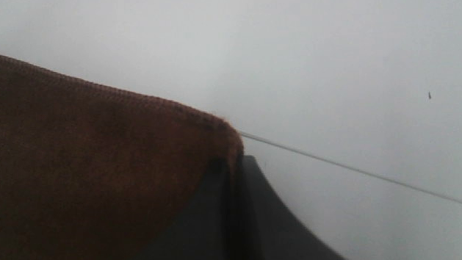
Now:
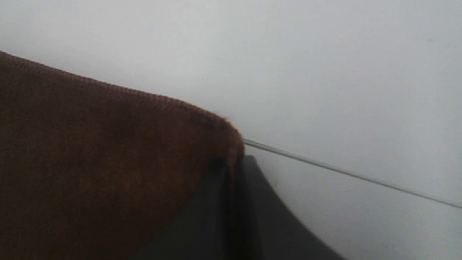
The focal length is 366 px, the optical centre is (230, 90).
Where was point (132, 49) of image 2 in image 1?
[161, 67]
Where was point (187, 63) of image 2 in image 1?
[201, 78]
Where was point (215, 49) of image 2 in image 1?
[222, 67]
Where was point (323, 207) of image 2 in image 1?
[297, 179]
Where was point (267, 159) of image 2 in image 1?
[259, 146]
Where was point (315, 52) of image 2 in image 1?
[296, 69]
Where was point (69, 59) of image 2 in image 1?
[116, 75]
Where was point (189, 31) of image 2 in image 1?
[202, 54]
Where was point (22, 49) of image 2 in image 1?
[82, 68]
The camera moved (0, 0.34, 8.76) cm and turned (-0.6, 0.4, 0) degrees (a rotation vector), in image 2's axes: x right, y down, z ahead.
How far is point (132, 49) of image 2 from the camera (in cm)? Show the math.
In image 1: (161, 67)
Lens distortion: small
With the camera's turn undone = (161, 67) rotated by (0.6, -0.4, 0) degrees = (158, 63)
Disparity in x = 158 − 132 = 26 px
Pixels from centre = 158 − 230 = -72 px
Depth = (focal length × move right − pixels from centre × move ahead) ÷ disparity = (366 × 0 − (-72) × 8.76) ÷ 26 = (0 − (-630.72)) ÷ 26 = 630.72 ÷ 26 = 24.3 cm
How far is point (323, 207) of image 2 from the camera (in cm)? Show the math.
In image 1: (297, 179)
Lens distortion: small
With the camera's turn undone = (297, 179) rotated by (0.6, -0.4, 0) degrees = (294, 175)
Disparity in y = 175 − 207 = -32 px
Pixels from centre = 175 − 90 = 85 px
Depth = (focal length × move down − pixels from centre × move ahead) ÷ disparity = (366 × 0.34 − 85 × 8.76) ÷ (-32) = (124.44 − 744.6) ÷ (-32) = -620.16 ÷ (-32) = 19.4 cm
